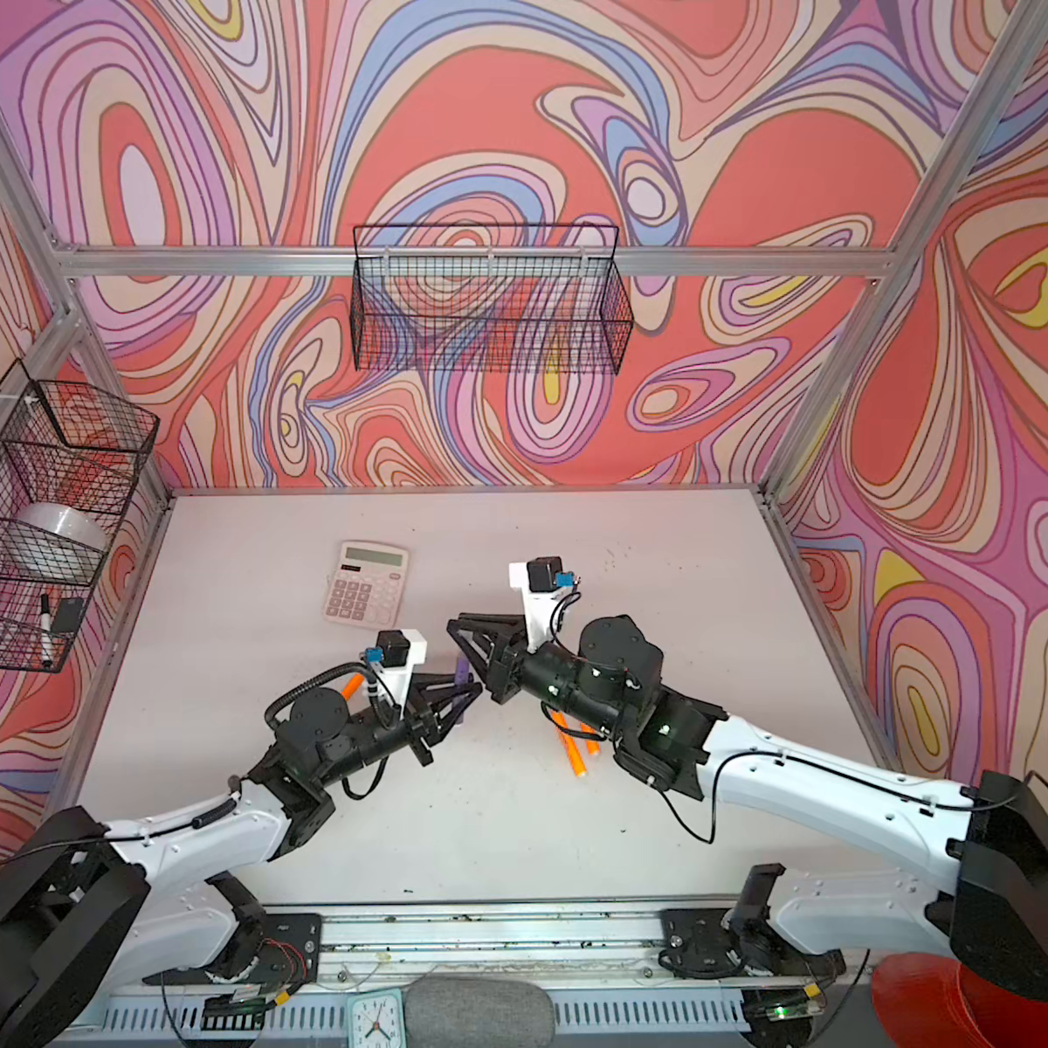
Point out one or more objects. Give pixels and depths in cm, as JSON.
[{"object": "silver tape roll", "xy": [76, 527], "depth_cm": 74.6}, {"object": "aluminium base rail", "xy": [582, 945], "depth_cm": 76.0}, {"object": "pink calculator", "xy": [364, 588], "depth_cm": 106.3}]
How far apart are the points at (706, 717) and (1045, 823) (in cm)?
22.6
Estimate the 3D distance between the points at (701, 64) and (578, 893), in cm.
103.5
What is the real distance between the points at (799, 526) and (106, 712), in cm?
124.4
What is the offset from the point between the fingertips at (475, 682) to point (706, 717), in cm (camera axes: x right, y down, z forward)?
19.7, -0.4, -17.4
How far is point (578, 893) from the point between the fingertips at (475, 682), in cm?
30.6
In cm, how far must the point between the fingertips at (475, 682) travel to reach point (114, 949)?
42.4
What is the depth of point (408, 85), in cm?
79.4
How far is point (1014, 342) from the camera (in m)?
0.755
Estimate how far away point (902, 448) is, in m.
0.923
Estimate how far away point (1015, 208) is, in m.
0.767
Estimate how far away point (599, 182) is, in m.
0.882
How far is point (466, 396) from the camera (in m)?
1.139
